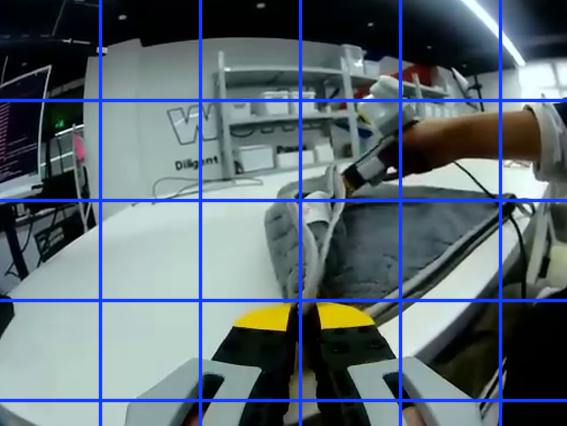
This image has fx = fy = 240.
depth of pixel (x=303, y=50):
2916 mm
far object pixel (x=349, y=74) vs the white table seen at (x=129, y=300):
pixel (x=349, y=74)
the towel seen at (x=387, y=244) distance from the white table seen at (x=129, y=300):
231 mm
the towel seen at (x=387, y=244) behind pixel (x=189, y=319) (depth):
52 mm
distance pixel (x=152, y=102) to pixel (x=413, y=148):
2925 mm
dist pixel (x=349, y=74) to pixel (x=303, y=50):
946 mm
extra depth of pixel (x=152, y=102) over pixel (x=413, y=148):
2024 mm
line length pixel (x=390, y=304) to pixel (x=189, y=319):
129 mm
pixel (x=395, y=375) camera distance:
55 mm
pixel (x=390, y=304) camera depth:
124 mm
